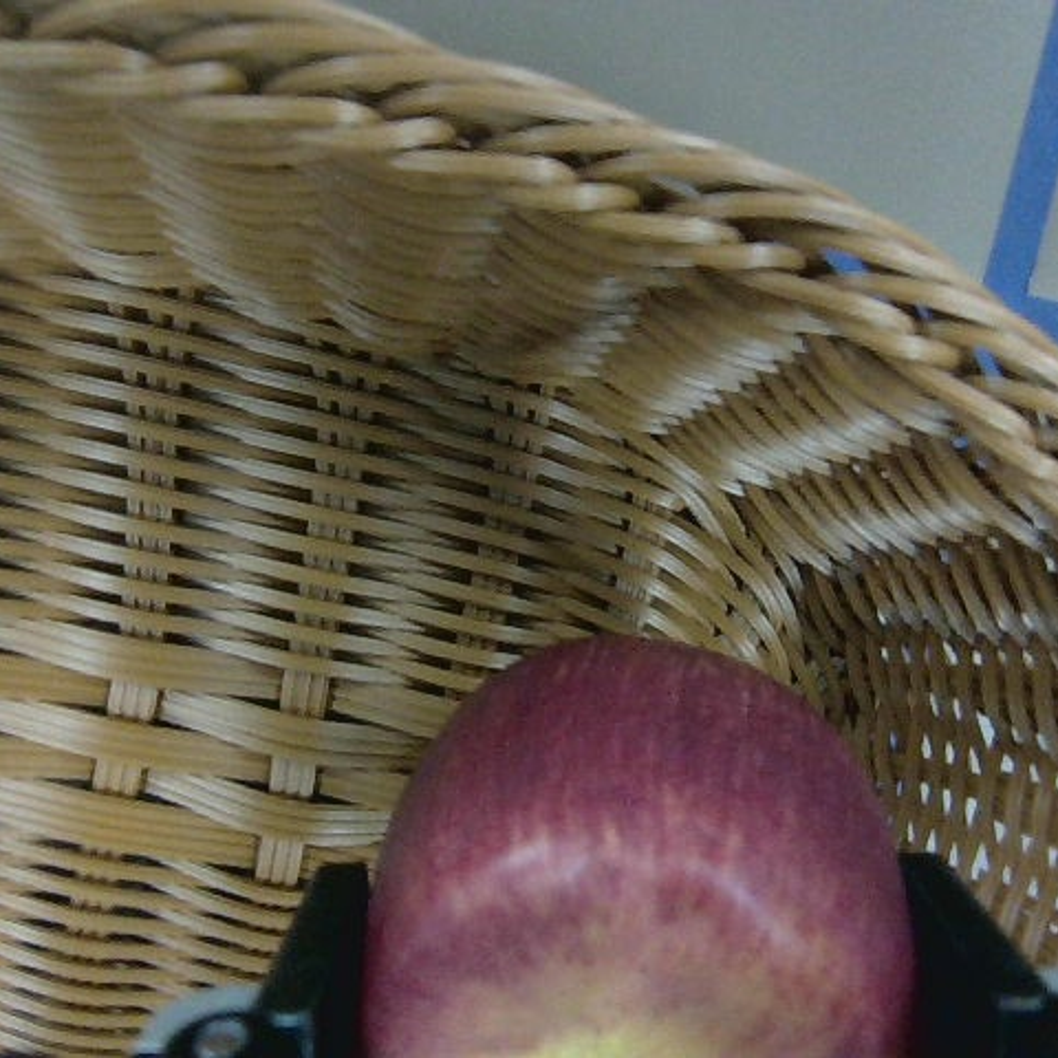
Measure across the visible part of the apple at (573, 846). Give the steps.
Actual size ≈ 6.6 cm
Edge pixels: (384, 846), (893, 846)
Apparent size = 893 - 384 = 509 px
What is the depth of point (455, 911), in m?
0.116
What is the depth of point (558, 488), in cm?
20.2
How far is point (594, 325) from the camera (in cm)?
16.7
